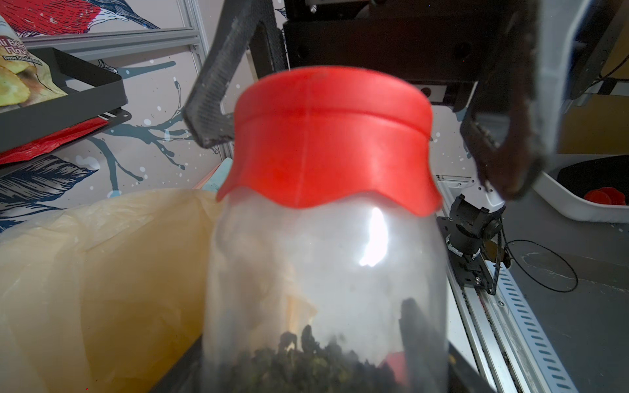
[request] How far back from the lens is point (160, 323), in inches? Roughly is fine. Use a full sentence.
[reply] Seen from the camera, point (160, 323) lies at a depth of 12 inches.
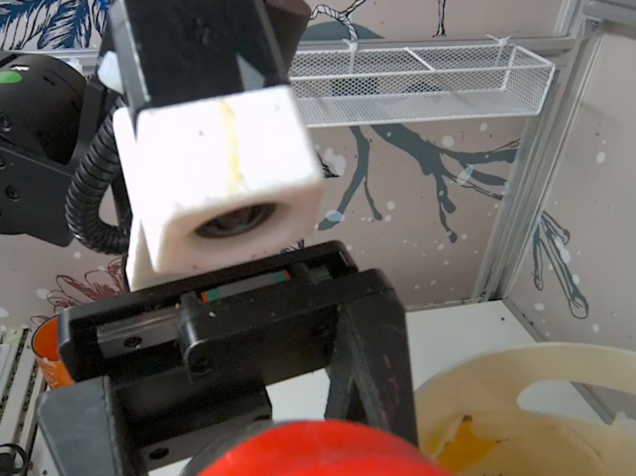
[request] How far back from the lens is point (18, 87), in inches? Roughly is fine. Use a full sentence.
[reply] Seen from the camera, point (18, 87) lies at a depth of 8 inches.
